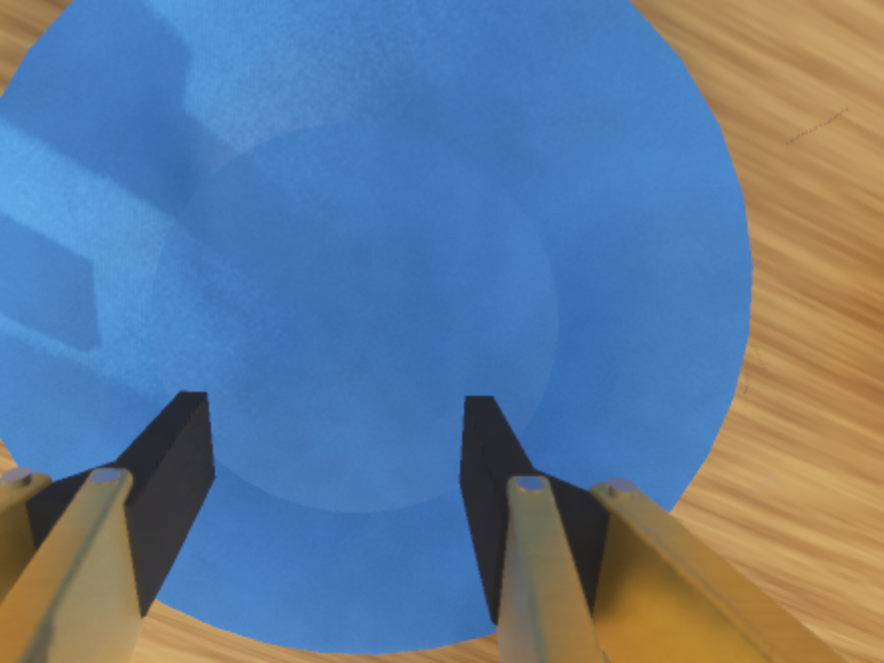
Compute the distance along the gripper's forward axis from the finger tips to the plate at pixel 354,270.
Around 2.8 centimeters forward.
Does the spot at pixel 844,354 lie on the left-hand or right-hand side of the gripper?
The answer is right.
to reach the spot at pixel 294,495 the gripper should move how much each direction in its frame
1.5 centimeters left, 3.4 centimeters down and 2.8 centimeters forward.
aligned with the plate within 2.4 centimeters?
No
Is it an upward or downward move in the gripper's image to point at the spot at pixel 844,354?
Head up to aim at the spot at pixel 844,354.
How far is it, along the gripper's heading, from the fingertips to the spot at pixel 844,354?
Close to 3.1 centimeters.
